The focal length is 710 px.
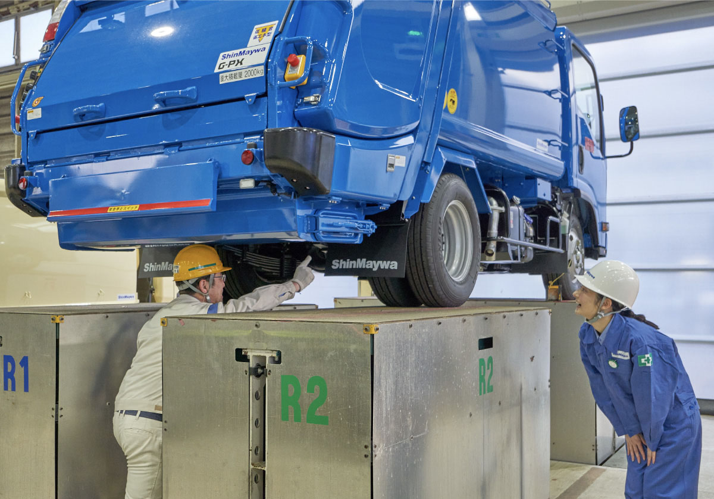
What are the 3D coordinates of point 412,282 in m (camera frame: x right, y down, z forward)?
(0.32, 0.19, 4.11)

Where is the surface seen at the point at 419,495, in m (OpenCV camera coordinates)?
(0.26, 1.01, 2.90)

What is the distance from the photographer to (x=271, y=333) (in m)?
2.88

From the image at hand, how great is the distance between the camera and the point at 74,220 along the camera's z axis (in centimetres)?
369

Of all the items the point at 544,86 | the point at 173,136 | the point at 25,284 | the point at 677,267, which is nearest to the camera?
the point at 173,136

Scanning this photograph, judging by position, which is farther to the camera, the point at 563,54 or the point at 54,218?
the point at 563,54

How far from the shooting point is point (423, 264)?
158 inches

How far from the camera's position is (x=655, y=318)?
935 centimetres

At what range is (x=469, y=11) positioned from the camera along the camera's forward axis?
4.15m

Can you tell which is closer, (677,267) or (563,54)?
(563,54)

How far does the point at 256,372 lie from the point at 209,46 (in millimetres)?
1570

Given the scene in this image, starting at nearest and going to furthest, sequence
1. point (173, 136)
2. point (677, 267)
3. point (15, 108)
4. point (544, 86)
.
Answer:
point (173, 136) → point (15, 108) → point (544, 86) → point (677, 267)

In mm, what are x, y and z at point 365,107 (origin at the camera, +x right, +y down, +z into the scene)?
(38, -671, 3342)

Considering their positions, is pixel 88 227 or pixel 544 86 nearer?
pixel 88 227

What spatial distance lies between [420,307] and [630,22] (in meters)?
6.90

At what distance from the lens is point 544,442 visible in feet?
14.7

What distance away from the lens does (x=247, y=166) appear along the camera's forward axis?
3.18m

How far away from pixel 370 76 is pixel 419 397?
152 centimetres

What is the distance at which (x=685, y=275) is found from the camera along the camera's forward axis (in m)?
9.11

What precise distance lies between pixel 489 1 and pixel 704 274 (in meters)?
6.11

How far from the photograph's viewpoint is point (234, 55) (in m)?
3.24

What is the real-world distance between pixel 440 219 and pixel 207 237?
53.0 inches

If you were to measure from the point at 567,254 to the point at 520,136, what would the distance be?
177cm
